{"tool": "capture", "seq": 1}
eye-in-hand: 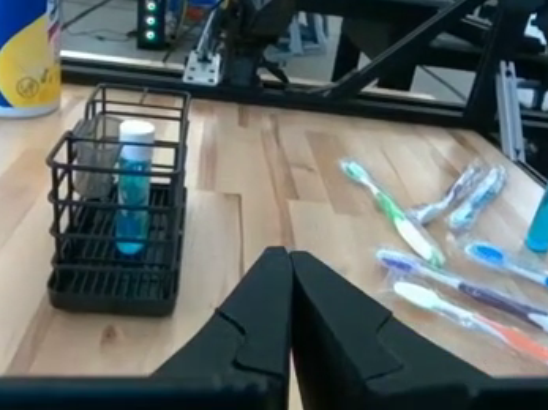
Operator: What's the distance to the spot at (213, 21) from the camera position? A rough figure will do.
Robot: around 700 mm
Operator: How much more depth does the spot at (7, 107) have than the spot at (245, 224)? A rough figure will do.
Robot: around 101 mm
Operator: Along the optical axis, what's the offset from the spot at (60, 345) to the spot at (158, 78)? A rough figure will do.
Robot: around 421 mm
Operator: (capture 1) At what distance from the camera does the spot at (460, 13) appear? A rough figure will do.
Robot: around 732 mm
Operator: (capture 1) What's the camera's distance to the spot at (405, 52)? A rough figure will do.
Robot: around 752 mm
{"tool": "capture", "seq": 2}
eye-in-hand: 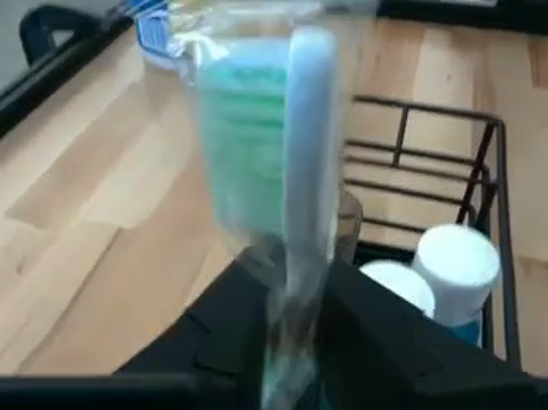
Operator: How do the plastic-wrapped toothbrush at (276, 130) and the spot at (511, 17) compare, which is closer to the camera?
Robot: the plastic-wrapped toothbrush at (276, 130)
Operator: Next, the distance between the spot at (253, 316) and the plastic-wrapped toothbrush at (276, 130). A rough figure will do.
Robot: around 30 mm
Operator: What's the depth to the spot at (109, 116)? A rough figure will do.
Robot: around 366 mm
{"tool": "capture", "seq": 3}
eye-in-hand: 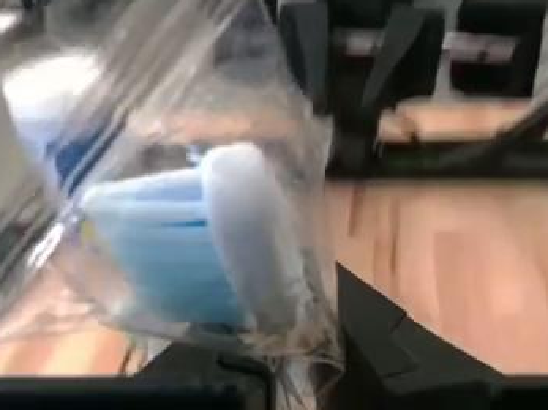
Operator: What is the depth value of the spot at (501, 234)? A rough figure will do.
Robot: around 498 mm
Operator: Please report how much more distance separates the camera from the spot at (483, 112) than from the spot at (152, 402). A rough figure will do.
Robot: around 589 mm
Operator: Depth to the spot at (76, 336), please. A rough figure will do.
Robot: around 468 mm
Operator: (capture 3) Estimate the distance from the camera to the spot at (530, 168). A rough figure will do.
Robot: around 541 mm
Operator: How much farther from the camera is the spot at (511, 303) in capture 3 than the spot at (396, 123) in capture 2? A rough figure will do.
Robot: 85 mm
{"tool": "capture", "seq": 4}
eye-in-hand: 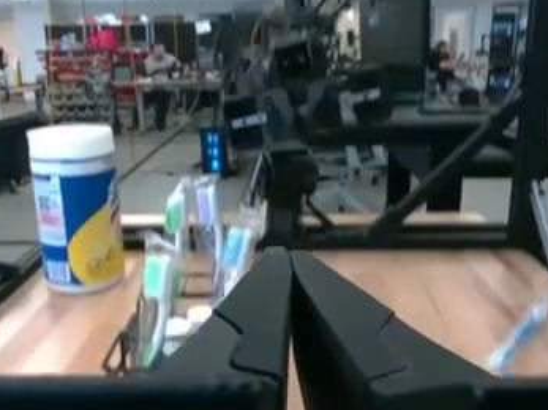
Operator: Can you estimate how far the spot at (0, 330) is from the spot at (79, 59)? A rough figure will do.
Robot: around 4416 mm
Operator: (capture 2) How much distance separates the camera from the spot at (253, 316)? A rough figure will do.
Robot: around 76 mm
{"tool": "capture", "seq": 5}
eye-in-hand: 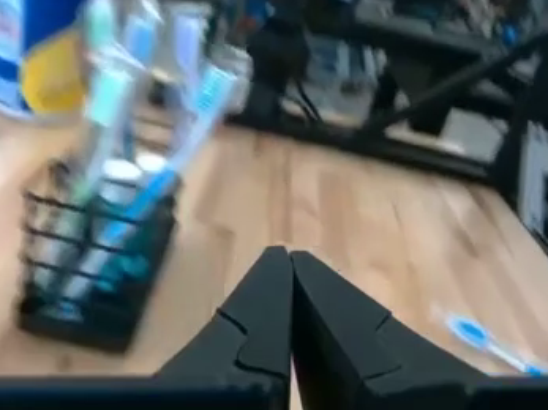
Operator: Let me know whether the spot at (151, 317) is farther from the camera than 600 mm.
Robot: no
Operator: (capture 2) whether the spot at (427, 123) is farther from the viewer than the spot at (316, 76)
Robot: yes
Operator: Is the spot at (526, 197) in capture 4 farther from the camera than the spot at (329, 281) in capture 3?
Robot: yes
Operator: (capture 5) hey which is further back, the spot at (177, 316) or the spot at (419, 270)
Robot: the spot at (419, 270)
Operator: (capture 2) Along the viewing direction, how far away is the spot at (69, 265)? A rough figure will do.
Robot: around 269 mm
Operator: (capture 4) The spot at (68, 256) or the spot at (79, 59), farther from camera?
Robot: the spot at (79, 59)
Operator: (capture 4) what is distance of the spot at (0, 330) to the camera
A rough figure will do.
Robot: around 483 mm
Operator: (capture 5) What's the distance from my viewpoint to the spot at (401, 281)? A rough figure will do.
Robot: around 386 mm
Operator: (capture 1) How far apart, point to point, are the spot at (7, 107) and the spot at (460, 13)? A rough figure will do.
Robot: around 615 mm
